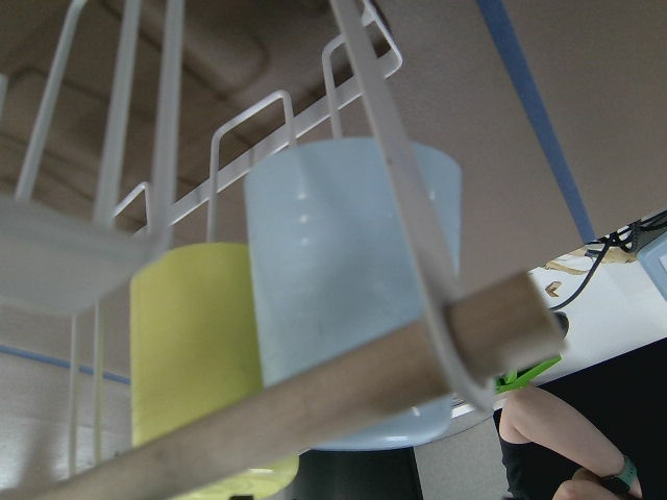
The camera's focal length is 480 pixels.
The distance between the camera and pixel (77,278) comes out to 6.6 centimeters.
In camera coordinates, pixel (603,417) has a depth of 94.9 centimeters.
The distance between the camera and pixel (540,125) comes out to 27.7 centimeters.
From pixel (77,278) to pixel (256,250) it is 7.6 centimeters.
The depth of pixel (439,243) is 9.1 centimeters.
The direct distance between pixel (171,335) and pixel (360,28) works out to 11.6 centimeters.
Straight-line distance, pixel (439,243) to pixel (603,417): 105.3 centimeters.
